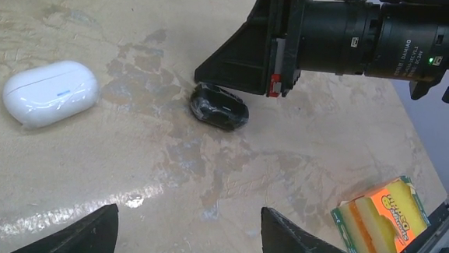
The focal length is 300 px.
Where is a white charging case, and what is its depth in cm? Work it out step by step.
Pixel: (43, 95)
Opposite edges: (6, 108), (95, 78)
Size in the image = sqrt((95 - 6)^2 + (108 - 78)^2) = 94 px
Physical size: about 6.4 cm
Depth = focal length * physical size / size in the image = 300 * 6.4 / 94 = 20.4 cm
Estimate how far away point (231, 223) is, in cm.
28.4
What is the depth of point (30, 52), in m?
0.235
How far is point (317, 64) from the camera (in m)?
0.251
